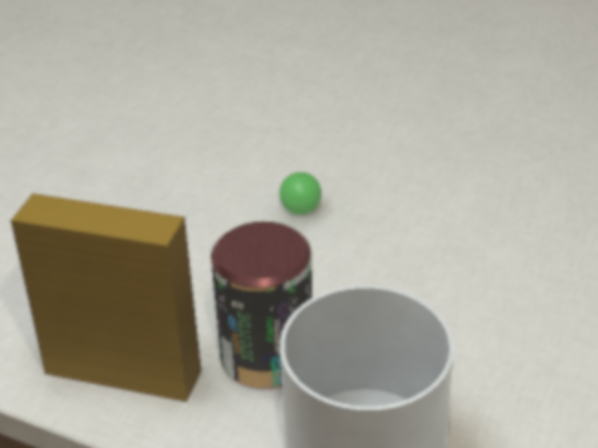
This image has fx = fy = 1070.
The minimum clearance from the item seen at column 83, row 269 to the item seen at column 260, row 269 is 1.5 cm.
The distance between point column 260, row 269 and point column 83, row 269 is 12.5 cm.
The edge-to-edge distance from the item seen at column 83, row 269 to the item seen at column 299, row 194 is 19.5 cm.
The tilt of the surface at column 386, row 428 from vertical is 0 deg.
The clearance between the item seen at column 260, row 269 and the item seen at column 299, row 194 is 13.2 cm.
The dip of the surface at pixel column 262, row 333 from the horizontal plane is 90 deg.
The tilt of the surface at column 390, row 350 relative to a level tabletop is 90 deg.
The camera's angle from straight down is 52 deg.
